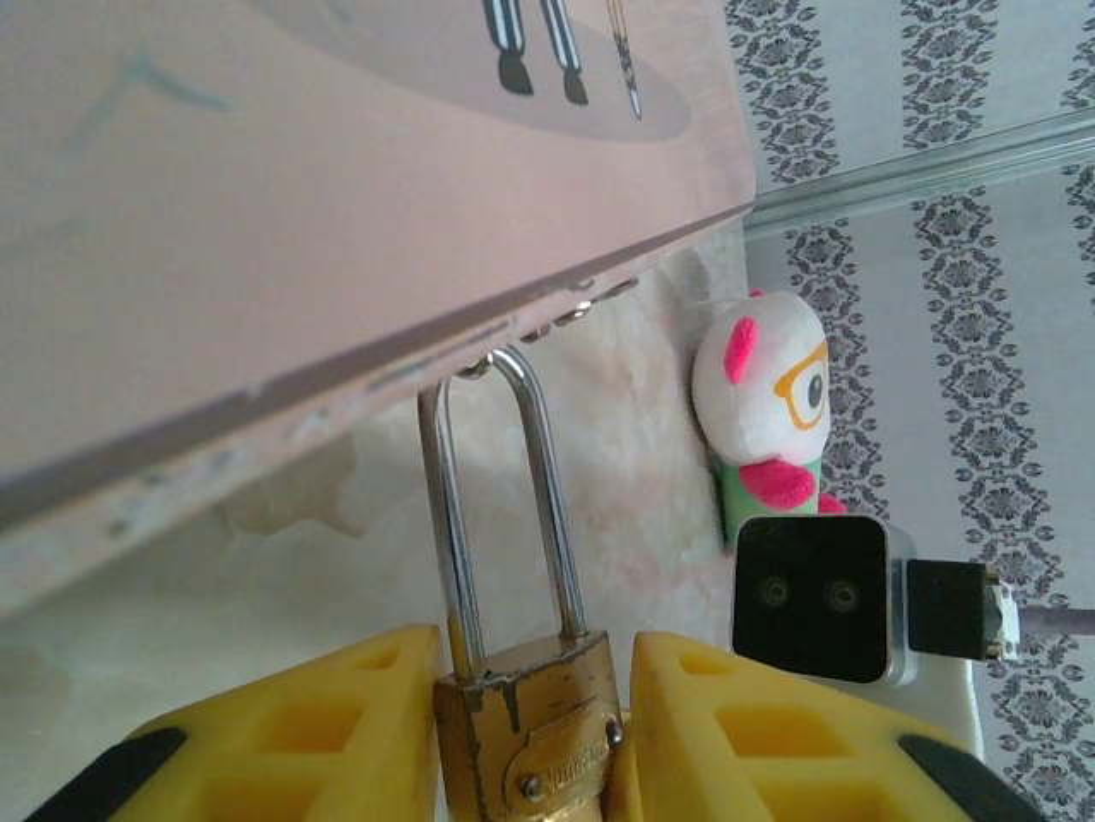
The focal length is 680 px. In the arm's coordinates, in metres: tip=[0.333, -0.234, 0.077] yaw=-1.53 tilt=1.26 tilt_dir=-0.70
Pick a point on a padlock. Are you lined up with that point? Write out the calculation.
Padlock: at (531, 726)
Going straight down, the gripper lands at: (541, 662)
Gap right in the picture ≈ -0.006 m
Gap up in the picture ≈ -0.007 m
Picture right, in the arm's axes = (cos(yaw), sin(yaw)) = (cos(-1.53), sin(-1.53)) = (0.041, -0.999)
Picture up, in the arm's axes = (-sin(yaw), cos(yaw)) = (0.999, 0.041)
Move = gap right × picture right + gap up × picture up = -0.006 × (0.041, -0.999) + (-0.007) × (0.999, 0.041) = (-0.007, 0.006) m
Target = tip + move = (0.333, -0.234) + (-0.007, 0.006) = (0.326, -0.228) m
Distance to move = √((-0.007)² + 0.006²) = 0.009 m
Lined up (within 0.02 m)? 0.009 < 0.02, so yes
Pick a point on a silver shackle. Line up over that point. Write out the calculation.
Silver shackle: at (435, 427)
Going straight down, the gripper lands at: (541, 662)
Gap right in the picture ≈ -0.018 m
Gap up in the picture ≈ 0.031 m
Picture right, in the arm's axes = (cos(yaw), sin(yaw)) = (cos(-1.53), sin(-1.53)) = (0.041, -0.999)
Picture up, in the arm's axes = (-sin(yaw), cos(yaw)) = (0.999, 0.041)
Move = gap right × picture right + gap up × picture up = -0.018 × (0.041, -0.999) + 0.031 × (0.999, 0.041) = (0.030, 0.019) m
Target = tip + move = (0.333, -0.234) + (0.030, 0.019) = (0.363, -0.215) m
Distance to move = √(0.030² + 0.019²) = 0.036 m
Lined up before the move (within 0.02 m)? 0.036 ≥ 0.02, so no
